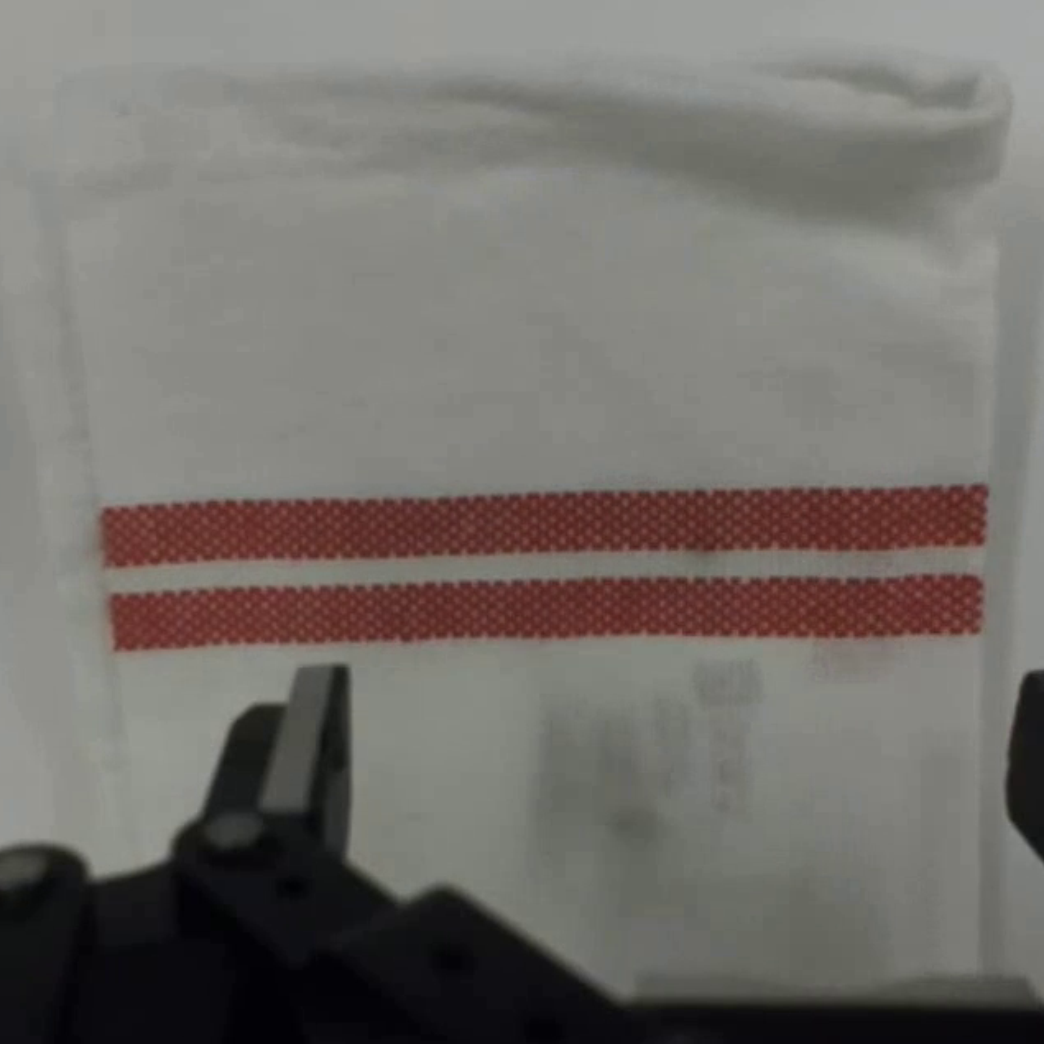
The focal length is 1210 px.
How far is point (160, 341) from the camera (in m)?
0.206
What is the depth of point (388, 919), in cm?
9.7
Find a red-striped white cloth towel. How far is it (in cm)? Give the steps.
Location: (508, 380)
Edge pixels: (50, 526), (986, 519)
Size in the image = sqrt((986 - 50)**2 + (526 - 519)**2) = 936 px
True size ~ 16.4 cm
Depth = focal length * true size / size in the image = 1210 * 16.4 / 936 = 21.2 cm
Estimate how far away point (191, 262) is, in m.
0.202
